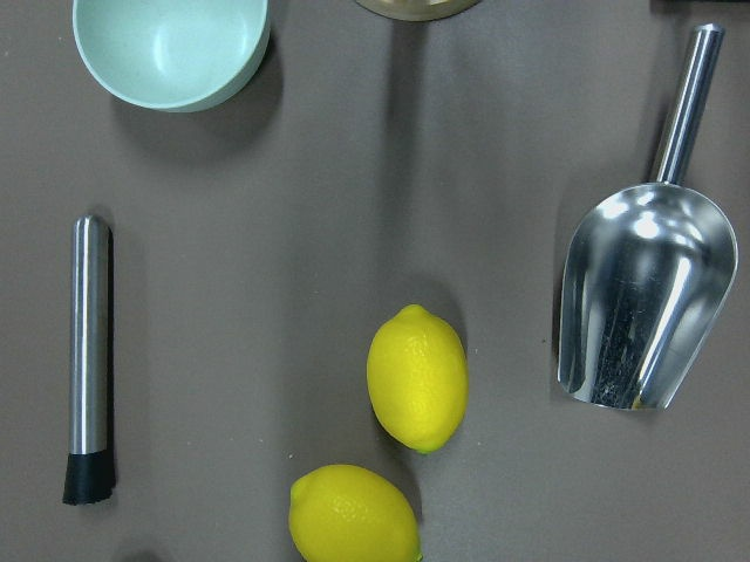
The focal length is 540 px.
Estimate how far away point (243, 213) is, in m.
0.400
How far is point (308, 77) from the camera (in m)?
0.398
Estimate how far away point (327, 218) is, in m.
0.392
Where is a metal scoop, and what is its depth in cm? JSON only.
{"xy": [652, 254], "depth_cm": 33.2}
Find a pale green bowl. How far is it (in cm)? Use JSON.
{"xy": [168, 55], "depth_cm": 40.5}
